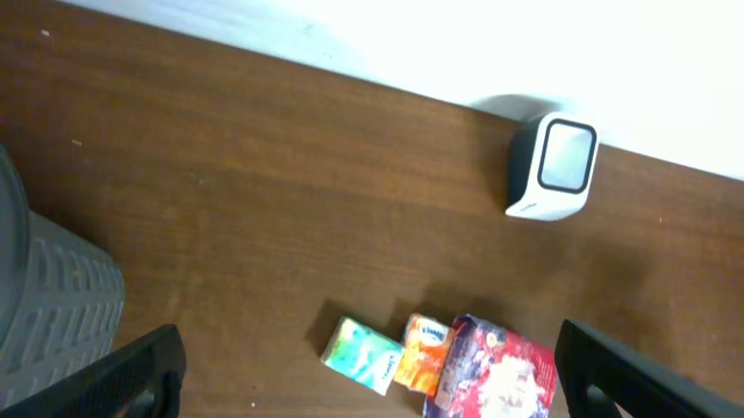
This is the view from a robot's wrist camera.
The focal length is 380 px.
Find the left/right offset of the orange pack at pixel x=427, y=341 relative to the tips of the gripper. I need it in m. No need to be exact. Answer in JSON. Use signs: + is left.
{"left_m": -0.06}

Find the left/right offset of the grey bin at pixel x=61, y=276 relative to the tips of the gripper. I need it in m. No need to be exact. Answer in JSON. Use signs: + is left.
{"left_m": 0.18}

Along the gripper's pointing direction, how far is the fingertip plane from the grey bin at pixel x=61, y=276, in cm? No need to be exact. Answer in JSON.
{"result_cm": 11}

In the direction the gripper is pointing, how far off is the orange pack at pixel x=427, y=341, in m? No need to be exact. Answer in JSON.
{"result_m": 0.24}

